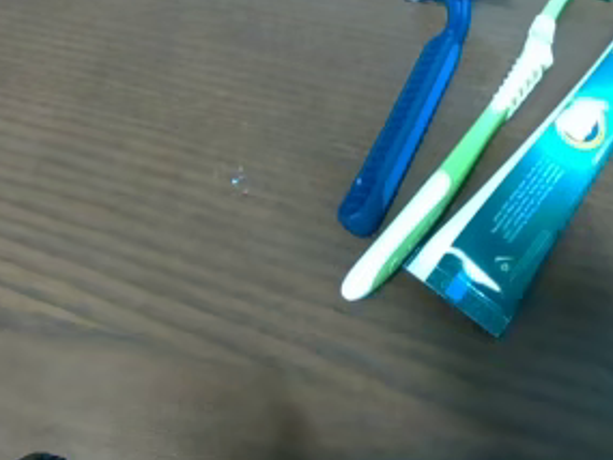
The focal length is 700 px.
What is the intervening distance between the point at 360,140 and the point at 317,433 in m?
0.100

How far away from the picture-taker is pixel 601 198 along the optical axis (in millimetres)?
215

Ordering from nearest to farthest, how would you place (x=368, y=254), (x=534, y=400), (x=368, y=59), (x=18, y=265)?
1. (x=534, y=400)
2. (x=368, y=254)
3. (x=18, y=265)
4. (x=368, y=59)

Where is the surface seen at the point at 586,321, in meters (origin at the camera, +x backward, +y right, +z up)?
(-0.195, 0.082, -0.027)

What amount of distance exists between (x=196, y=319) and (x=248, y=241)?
29 millimetres

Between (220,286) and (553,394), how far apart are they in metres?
0.103

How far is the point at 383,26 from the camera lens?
26.5 centimetres

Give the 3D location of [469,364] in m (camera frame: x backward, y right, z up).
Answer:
(-0.194, 0.047, -0.038)

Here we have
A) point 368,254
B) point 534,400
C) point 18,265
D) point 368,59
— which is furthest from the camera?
point 368,59

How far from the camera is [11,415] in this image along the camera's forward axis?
203 millimetres

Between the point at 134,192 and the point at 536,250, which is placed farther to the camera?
the point at 134,192

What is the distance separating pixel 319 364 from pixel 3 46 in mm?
180

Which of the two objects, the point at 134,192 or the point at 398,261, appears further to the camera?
the point at 134,192

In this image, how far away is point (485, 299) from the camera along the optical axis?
192 mm

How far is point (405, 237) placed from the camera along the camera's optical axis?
20.6 centimetres

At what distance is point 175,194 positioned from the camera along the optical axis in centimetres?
23.6

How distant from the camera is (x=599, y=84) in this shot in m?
0.214

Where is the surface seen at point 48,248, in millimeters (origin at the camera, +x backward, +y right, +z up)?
(-231, -80, -6)

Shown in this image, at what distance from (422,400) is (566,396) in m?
0.040

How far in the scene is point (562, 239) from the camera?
0.210 meters

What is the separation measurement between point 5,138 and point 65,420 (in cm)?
10.8

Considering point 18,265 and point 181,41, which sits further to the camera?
point 181,41

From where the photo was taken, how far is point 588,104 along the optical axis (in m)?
0.211
